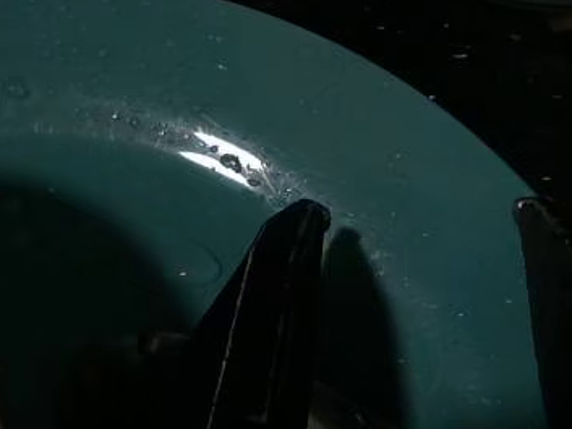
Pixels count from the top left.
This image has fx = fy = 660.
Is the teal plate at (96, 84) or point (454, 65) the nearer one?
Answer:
the teal plate at (96, 84)
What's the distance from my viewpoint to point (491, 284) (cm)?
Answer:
10.9 cm
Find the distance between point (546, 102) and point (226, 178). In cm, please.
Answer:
11.9 cm
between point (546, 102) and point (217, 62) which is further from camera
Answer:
point (546, 102)
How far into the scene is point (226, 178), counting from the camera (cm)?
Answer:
13.6 cm
